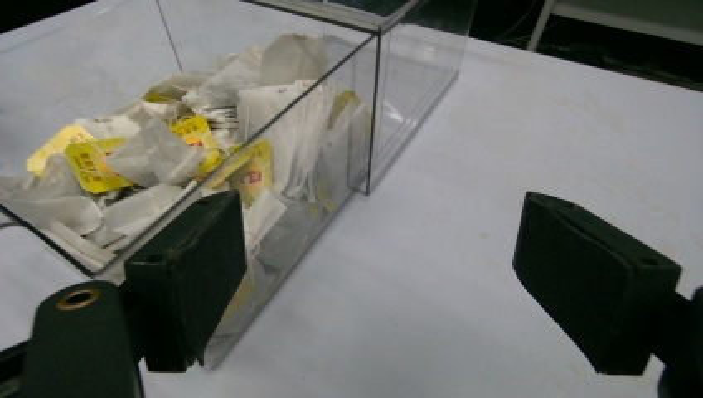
What distance separates the box wall at x=332, y=158 from the camera? -> 0.189 meters
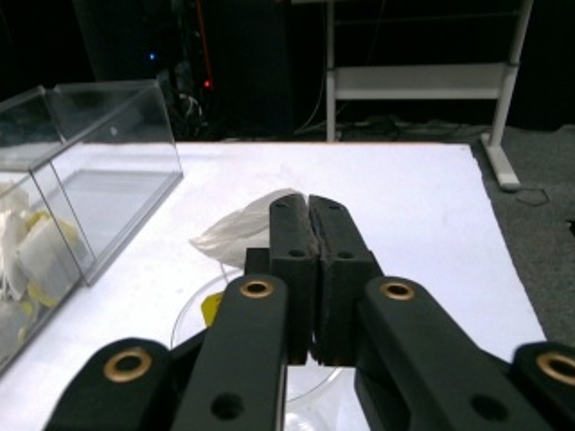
What distance separates the surface at x=26, y=117 from the camera? -> 0.401 meters
